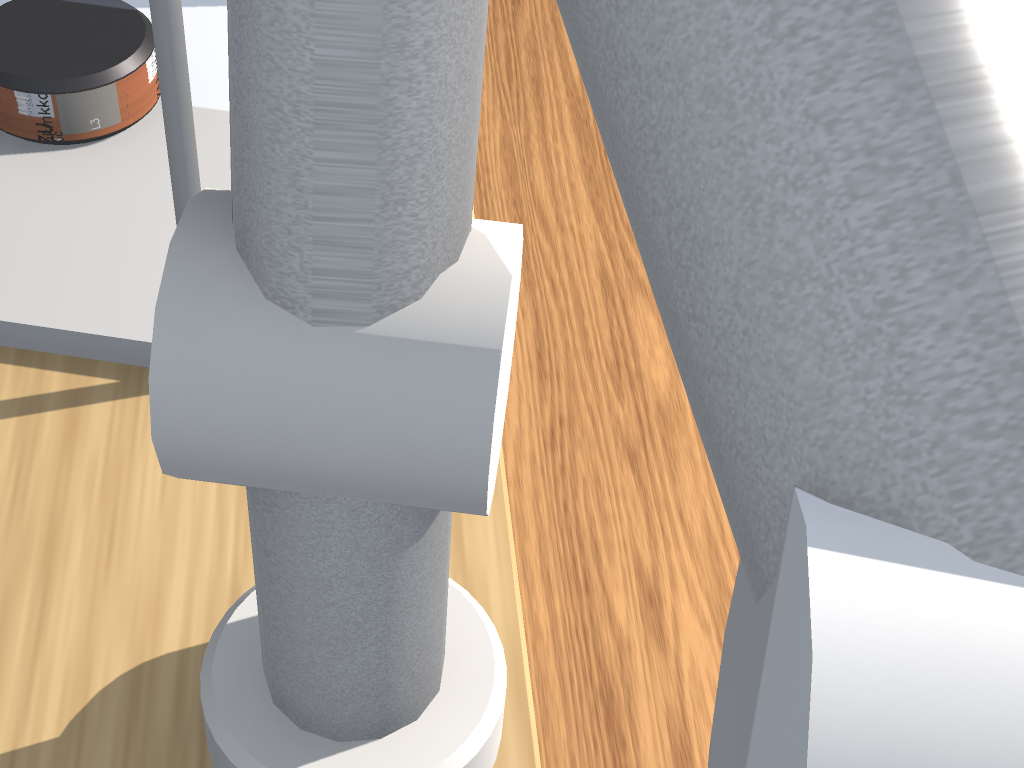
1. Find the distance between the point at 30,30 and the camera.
Its depth is about 68.5 cm.
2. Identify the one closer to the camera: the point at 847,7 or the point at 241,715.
I'd say the point at 847,7.
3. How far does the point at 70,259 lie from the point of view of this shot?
It's roughly 62.7 cm from the lens.
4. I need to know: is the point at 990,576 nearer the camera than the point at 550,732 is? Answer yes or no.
Yes.
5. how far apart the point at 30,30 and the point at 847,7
roughly 59.6 cm
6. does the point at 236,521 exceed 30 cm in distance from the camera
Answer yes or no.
Yes.
